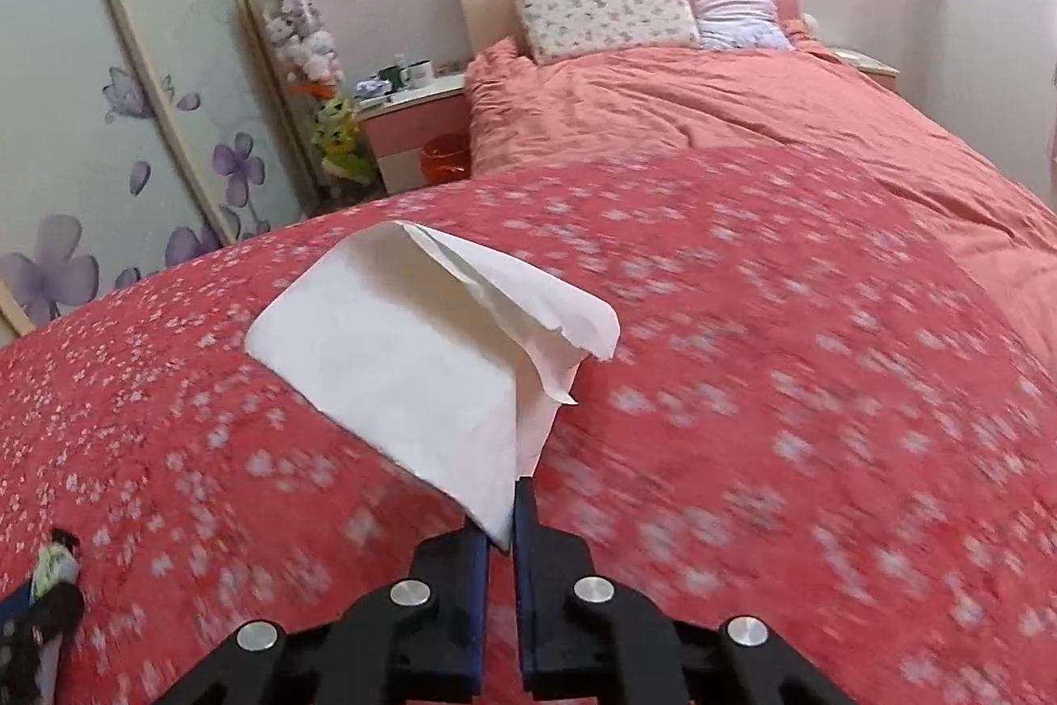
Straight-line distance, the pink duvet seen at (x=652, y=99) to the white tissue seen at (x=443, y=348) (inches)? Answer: 51.0
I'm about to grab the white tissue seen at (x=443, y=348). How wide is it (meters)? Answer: 0.076
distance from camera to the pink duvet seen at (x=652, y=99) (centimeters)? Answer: 111.7
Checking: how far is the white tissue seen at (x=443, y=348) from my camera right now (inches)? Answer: 4.5
